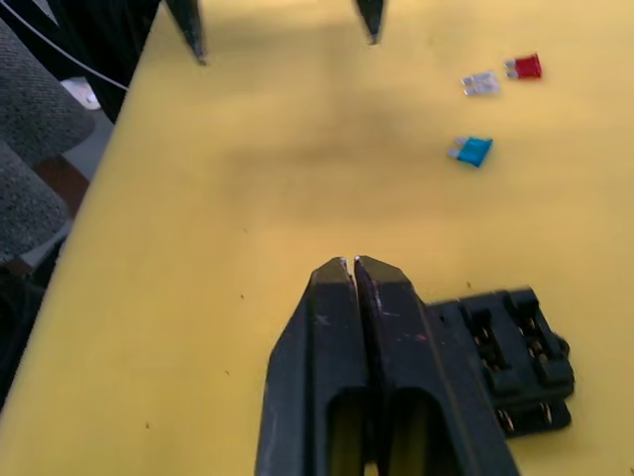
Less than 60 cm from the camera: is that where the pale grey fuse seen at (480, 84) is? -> Yes.
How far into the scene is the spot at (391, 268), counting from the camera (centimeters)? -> 8.6
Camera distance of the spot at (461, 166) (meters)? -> 0.210
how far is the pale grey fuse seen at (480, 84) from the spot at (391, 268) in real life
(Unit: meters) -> 0.206
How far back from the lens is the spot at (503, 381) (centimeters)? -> 12.4
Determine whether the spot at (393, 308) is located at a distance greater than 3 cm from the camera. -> Yes.
